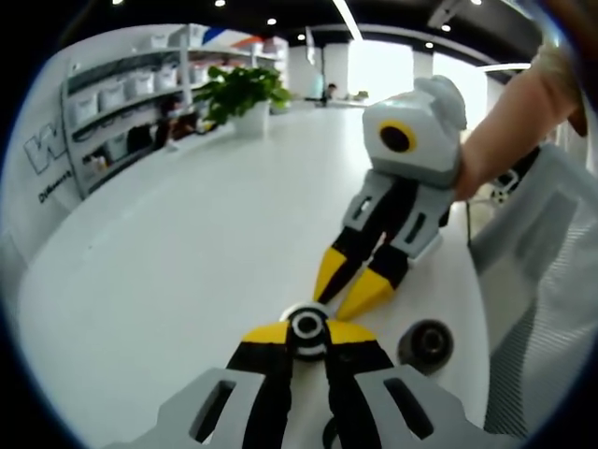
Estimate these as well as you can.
### How far is the wheel @ (307, 324) from the spot at (319, 158) (inches)?
14.6 inches

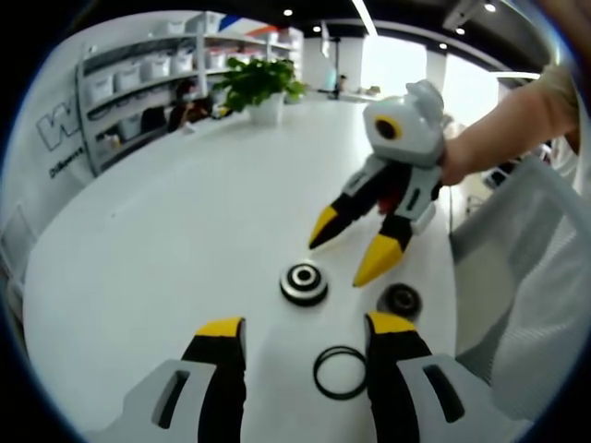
### How far is the spot at (398, 145) from the spot at (451, 153) (inches)?
3.0 inches

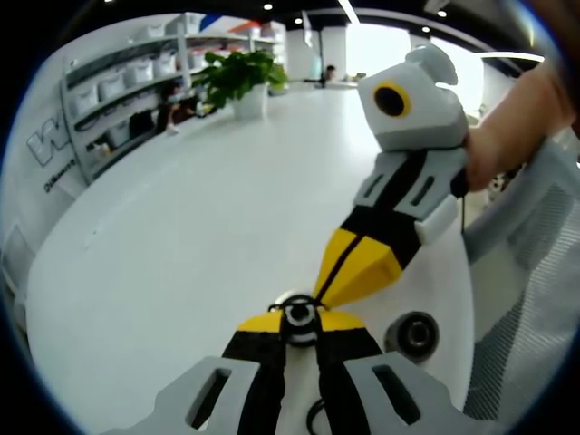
### How far is the spot at (165, 317) from the spot at (151, 296) (inches)?
1.3 inches

